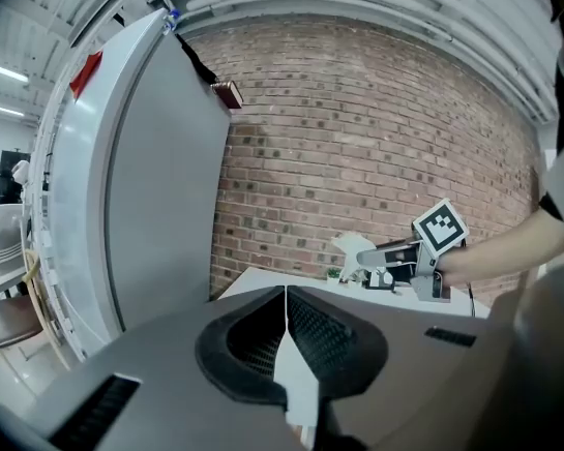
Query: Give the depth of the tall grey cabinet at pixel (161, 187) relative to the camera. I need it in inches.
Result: 14.7in.
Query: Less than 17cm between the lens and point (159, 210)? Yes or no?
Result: No.
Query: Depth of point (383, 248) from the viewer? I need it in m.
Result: 0.258m.
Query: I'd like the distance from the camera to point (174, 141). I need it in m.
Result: 0.369m.
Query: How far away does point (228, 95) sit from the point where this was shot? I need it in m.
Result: 0.504m.
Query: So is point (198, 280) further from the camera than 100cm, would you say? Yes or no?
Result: No.
